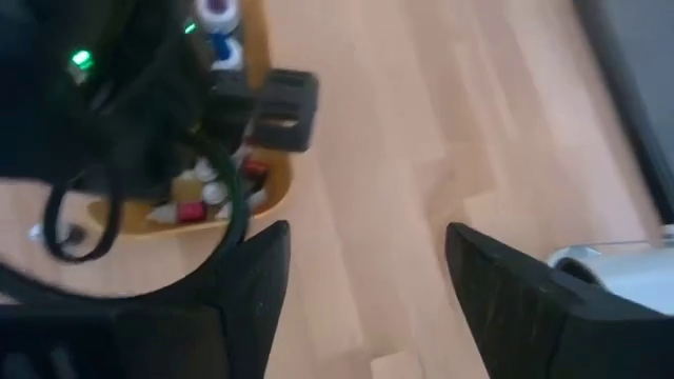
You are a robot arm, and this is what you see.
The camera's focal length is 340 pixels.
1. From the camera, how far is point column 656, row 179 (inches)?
16.0 inches.
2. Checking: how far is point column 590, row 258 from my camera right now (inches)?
10.7 inches.
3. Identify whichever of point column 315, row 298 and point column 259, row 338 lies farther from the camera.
Point column 315, row 298.
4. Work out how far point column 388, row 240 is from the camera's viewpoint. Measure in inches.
13.4 inches.
